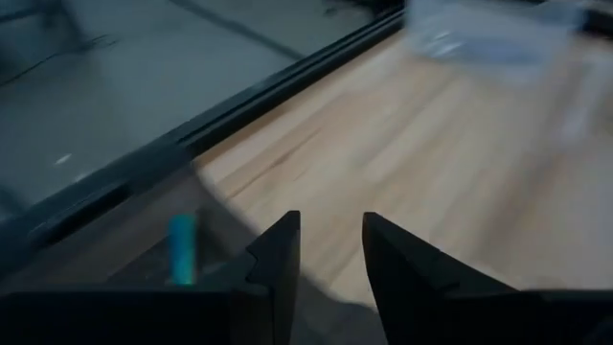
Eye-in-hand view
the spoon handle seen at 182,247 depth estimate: 0.240m
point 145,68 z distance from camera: 1.945m
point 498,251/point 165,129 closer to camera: point 498,251
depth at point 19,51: 2.008m
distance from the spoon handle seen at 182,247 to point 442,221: 0.215m
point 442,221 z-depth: 0.266m
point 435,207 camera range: 0.275m
